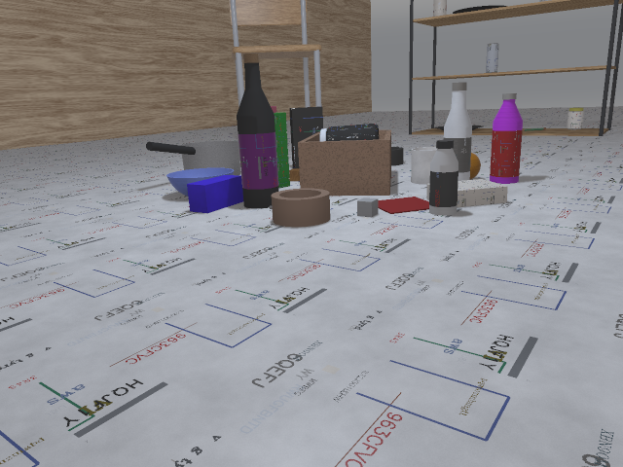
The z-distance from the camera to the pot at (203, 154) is 135.3 centimetres.
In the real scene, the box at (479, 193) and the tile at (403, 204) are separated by 14.4 centimetres, point to point.
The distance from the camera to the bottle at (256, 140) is 95.2 centimetres.
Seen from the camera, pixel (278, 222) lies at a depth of 85.2 centimetres.
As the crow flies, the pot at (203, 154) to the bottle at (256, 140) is 44.7 centimetres.
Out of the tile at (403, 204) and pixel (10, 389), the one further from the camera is the tile at (403, 204).
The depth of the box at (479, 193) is 92.3 centimetres.
